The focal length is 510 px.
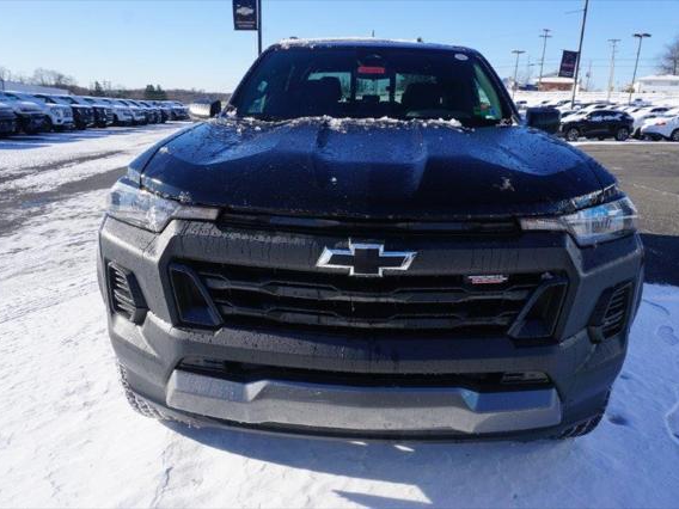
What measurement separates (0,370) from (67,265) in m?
1.96

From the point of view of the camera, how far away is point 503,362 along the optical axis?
1589 mm

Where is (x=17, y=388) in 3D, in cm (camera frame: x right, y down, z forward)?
(-162, 68, 261)

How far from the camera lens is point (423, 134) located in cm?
230

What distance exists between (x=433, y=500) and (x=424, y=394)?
0.62 meters

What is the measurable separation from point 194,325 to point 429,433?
33.0 inches

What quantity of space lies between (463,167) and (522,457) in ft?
4.20

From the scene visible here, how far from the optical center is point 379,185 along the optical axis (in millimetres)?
1653

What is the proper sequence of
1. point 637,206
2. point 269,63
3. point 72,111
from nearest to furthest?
1. point 269,63
2. point 637,206
3. point 72,111

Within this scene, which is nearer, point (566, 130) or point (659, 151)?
point (659, 151)

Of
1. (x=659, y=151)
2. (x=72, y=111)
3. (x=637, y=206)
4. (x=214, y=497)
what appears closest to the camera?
(x=214, y=497)

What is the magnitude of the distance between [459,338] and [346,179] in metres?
0.62

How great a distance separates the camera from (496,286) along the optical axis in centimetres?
162

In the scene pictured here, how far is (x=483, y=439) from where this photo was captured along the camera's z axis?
1.68m

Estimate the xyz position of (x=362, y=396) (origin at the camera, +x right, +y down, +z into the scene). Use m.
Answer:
(0.07, 0.44, 1.59)

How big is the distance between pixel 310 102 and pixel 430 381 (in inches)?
75.3

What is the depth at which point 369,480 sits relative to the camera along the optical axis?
2040 millimetres

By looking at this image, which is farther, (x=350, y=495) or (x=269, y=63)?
(x=269, y=63)

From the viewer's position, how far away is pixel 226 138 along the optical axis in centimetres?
224

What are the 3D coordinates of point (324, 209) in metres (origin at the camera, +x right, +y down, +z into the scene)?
(-0.05, -0.14, 1.58)

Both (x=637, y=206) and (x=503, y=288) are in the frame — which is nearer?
(x=503, y=288)

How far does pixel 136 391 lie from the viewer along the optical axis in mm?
1885

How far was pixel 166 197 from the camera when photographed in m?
1.76
